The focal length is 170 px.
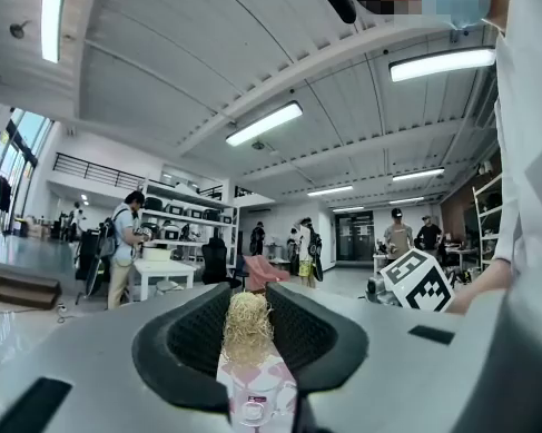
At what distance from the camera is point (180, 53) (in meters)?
1.112

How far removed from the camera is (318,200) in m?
5.927

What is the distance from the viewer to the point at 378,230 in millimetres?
5882

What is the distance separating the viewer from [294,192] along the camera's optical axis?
18.376 ft

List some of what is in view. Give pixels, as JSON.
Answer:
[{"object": "scrubber", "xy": [249, 323]}]

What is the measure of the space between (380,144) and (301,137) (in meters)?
1.412

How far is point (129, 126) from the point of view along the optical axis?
2.049 metres

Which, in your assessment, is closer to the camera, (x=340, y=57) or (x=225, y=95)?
(x=340, y=57)

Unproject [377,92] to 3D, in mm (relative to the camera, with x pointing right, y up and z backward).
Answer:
(1416, 1516, -1668)

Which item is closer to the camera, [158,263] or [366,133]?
[158,263]

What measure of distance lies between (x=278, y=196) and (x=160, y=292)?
179.62 inches

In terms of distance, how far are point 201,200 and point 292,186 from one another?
3.017m

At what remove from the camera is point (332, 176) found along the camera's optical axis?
14.339ft

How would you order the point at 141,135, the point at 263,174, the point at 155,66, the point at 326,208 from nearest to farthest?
the point at 155,66 < the point at 141,135 < the point at 263,174 < the point at 326,208

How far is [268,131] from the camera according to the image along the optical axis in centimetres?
259.5

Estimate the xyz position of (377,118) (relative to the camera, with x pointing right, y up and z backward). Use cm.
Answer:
(167.2, 143.7, -214.2)

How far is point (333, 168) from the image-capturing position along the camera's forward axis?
12.814 feet

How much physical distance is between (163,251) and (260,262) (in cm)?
179.5
